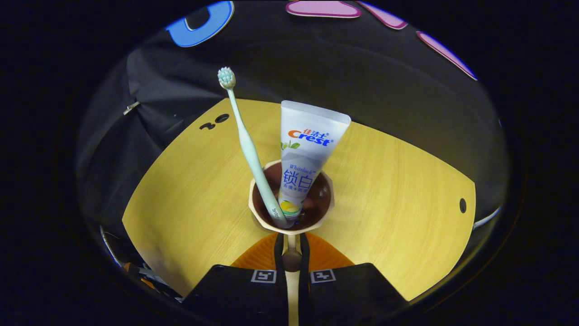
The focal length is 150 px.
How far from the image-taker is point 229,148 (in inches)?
15.56

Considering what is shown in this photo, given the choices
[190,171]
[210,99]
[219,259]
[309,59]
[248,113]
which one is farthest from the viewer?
[210,99]

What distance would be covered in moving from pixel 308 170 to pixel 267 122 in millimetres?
389

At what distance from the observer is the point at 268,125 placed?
0.447m

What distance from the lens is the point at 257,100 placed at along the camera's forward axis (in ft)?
1.805

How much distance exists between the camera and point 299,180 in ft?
0.396

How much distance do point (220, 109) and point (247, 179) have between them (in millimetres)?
461

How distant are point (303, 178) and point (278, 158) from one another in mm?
241

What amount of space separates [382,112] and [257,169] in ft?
1.210

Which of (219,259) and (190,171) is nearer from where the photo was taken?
(219,259)

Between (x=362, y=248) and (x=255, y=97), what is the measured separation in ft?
2.149

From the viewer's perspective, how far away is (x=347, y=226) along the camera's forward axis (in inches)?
9.45

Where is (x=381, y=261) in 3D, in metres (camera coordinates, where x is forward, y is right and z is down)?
(0.183, 0.178, 0.207)

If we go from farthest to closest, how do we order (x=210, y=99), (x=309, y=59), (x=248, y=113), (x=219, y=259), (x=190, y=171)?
(x=210, y=99), (x=248, y=113), (x=190, y=171), (x=309, y=59), (x=219, y=259)

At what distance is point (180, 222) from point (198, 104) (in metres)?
0.668

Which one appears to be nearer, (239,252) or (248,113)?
(239,252)

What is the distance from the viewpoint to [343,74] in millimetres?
258

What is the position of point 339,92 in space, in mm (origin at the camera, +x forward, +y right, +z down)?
(322, 129, -224)

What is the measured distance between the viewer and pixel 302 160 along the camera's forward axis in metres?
0.110

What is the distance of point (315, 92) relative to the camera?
0.364 m

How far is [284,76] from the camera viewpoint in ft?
1.130

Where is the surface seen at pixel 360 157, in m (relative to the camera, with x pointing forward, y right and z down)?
(0.333, 0.177, -0.027)
